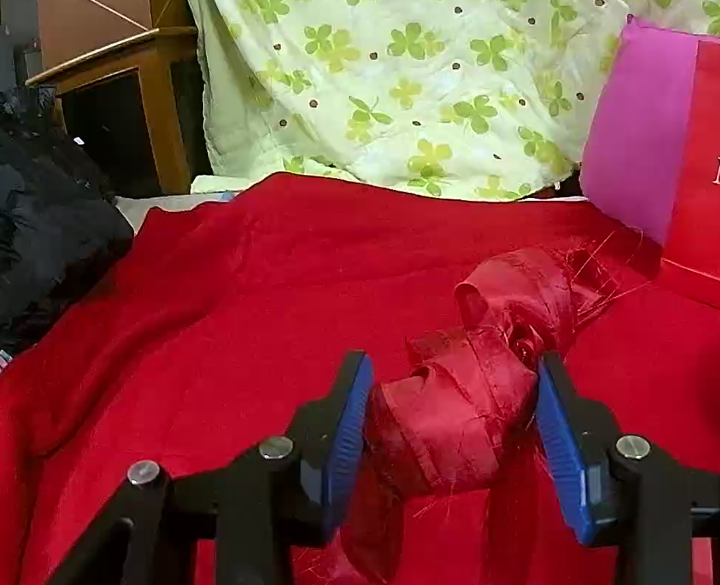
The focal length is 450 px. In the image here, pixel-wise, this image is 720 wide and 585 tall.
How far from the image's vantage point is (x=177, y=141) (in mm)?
986

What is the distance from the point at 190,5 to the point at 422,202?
0.819m

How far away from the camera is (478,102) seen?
0.961 meters

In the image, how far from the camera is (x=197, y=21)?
957 millimetres

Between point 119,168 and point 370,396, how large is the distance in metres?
1.133

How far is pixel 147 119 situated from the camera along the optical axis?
36.78 inches

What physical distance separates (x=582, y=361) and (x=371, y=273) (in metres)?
0.338

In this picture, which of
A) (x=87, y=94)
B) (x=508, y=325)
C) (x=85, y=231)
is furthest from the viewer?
(x=87, y=94)

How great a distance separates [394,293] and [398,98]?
1.904 ft

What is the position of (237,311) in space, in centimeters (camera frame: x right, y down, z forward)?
(-17.9, 2.9, 63.9)

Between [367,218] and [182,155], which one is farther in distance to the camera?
[182,155]

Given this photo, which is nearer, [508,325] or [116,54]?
[508,325]

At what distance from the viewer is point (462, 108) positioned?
0.967 metres

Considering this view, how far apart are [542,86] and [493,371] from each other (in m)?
1.029

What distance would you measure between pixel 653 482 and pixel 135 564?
0.088 meters

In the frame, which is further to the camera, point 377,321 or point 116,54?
point 116,54

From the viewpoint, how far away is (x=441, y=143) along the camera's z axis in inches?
37.39

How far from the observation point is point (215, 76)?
3.348 ft

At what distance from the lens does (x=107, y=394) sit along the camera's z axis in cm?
51.0

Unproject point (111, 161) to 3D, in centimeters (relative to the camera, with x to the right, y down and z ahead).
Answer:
(-65.1, -30.6, 99.3)

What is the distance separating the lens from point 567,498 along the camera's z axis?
0.075 meters

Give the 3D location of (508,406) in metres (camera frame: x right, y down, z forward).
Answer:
(0.036, 0.029, 0.106)

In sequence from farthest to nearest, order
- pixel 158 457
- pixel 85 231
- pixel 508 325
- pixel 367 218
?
pixel 367 218, pixel 85 231, pixel 158 457, pixel 508 325
